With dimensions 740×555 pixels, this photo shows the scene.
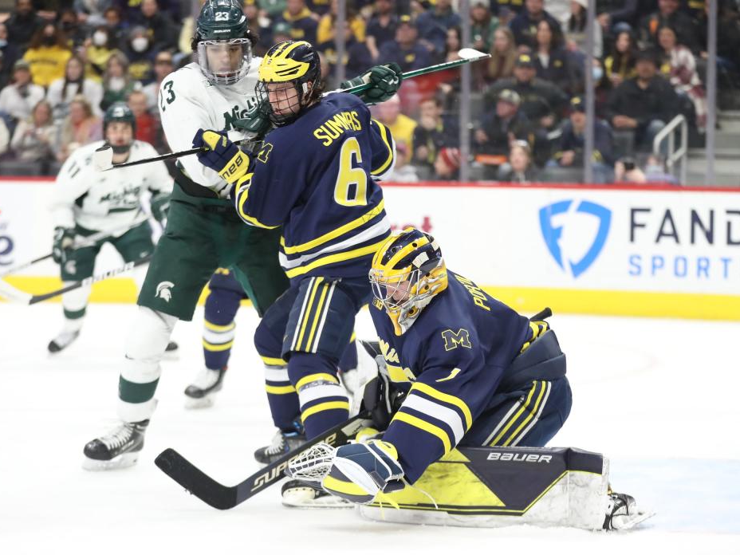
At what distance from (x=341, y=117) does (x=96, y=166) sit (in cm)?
84

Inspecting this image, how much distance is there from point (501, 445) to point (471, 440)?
88 millimetres

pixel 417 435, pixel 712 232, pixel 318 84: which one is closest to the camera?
pixel 417 435

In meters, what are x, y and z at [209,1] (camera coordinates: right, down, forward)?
(-0.51, -0.88, 7.72)

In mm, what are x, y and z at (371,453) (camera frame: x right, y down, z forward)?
(5, 417, 5738)

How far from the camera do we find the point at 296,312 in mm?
6899

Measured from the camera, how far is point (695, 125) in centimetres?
1453

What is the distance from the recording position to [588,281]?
1429 centimetres

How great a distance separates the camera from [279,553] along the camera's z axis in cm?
577

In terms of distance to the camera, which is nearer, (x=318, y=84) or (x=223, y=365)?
(x=318, y=84)

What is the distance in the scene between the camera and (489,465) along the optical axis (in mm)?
6062

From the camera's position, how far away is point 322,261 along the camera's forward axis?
6996mm

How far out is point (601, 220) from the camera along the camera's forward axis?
14.2 meters

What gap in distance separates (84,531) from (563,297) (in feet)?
27.5

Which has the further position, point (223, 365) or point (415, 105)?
point (415, 105)

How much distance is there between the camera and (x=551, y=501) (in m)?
6.00

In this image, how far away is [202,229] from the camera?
782cm

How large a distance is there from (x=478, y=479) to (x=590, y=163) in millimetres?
8753

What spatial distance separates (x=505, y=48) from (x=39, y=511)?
871 cm

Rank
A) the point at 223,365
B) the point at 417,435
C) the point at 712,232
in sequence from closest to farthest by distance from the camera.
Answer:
the point at 417,435
the point at 223,365
the point at 712,232

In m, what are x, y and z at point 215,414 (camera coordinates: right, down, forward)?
(-0.61, 0.54, 9.50)

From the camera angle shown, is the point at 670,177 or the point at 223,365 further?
the point at 670,177

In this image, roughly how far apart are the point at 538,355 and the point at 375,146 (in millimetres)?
1181
